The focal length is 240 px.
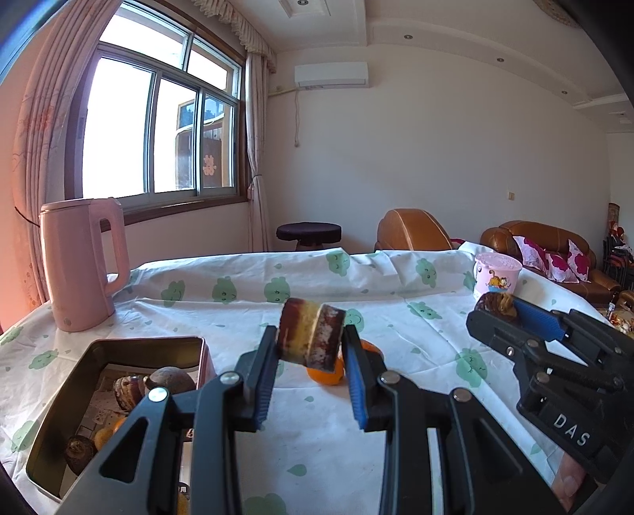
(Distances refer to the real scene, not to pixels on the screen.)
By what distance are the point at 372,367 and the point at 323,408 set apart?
13.9 cm

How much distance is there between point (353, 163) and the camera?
7.534 feet

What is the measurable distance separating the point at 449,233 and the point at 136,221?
274.9 cm

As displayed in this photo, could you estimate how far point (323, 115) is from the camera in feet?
7.179

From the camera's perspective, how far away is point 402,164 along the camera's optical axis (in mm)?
2191

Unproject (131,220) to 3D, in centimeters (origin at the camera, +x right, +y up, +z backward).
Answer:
(-95.3, 27.2, -101.4)

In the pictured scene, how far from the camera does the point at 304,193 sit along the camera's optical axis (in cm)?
248.3

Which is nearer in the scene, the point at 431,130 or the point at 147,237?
the point at 147,237

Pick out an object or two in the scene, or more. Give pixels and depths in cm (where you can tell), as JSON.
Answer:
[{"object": "metal tin", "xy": [91, 349]}, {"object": "stool", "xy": [309, 234], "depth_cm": 204.4}, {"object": "pink kettle", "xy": [81, 264]}, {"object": "white cloth", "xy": [416, 357], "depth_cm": 25.3}]

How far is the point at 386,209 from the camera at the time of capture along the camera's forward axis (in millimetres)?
2377

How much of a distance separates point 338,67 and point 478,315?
9.135ft

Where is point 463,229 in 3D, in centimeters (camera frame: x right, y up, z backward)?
(167.3, 45.4, -224.4)

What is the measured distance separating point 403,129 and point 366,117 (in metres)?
0.407

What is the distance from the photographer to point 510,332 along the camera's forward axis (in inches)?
3.61

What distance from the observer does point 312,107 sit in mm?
2174

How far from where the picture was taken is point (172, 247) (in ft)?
4.508

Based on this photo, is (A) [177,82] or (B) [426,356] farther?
(A) [177,82]

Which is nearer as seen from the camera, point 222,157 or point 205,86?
point 205,86
